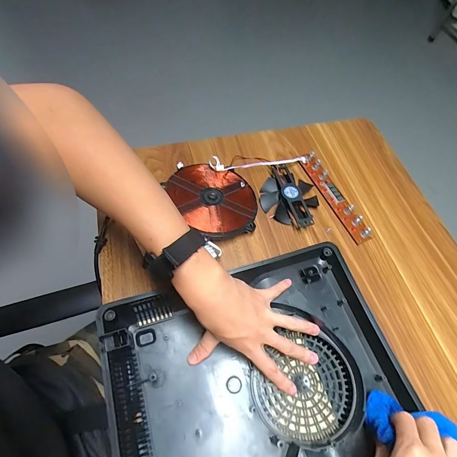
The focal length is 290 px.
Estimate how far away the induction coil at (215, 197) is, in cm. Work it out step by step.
Opposite edges: (167, 193), (254, 193)
Real size ≈ 15.1 cm
Apparent size = 254 − 167 = 87 px
Distance from the camera = focal length × real size ÷ apparent size = 290 × 15.1 ÷ 87 = 50.3 cm
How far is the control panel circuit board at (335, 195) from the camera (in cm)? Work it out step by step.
Opposite edges: (305, 155), (367, 240)
Real size ≈ 19.5 cm
Apparent size = √((367 − 305)² + (240 − 155)²) = 105 px
Distance from the camera = focal length × real size ÷ apparent size = 290 × 19.5 ÷ 105 = 53.9 cm
